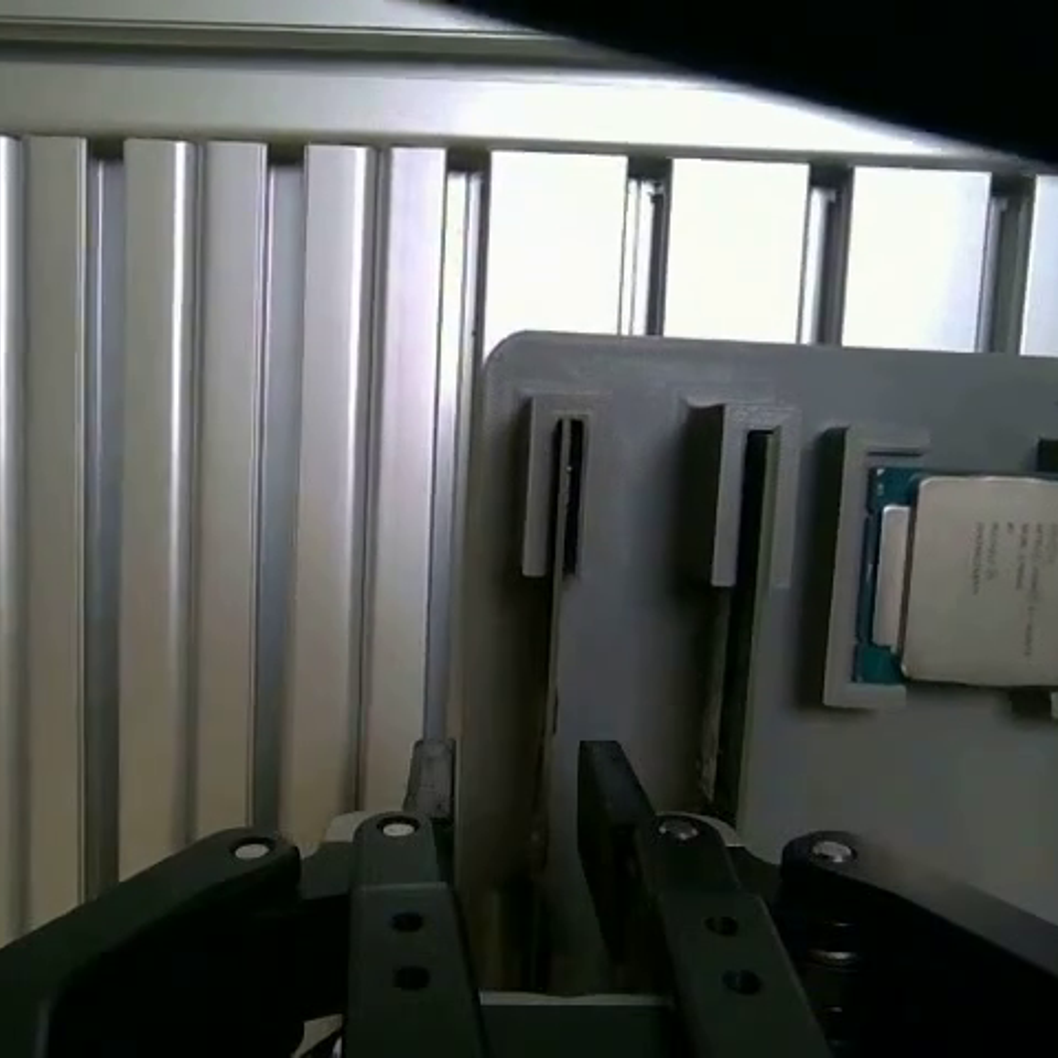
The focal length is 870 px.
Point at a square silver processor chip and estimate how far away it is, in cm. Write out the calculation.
Position in the image: (999, 594)
Edges: (991, 687), (1011, 476)
Size in pixels = √((1011 − 991)² + (687 − 476)²) = 212 px
Physical size ≈ 4.3 cm
Distance = focal length × physical size / size in pixels = 870 × 4.3 / 212 = 17.6 cm
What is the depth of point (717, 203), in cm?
19.0
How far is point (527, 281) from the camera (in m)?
0.191
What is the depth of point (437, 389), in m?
0.195
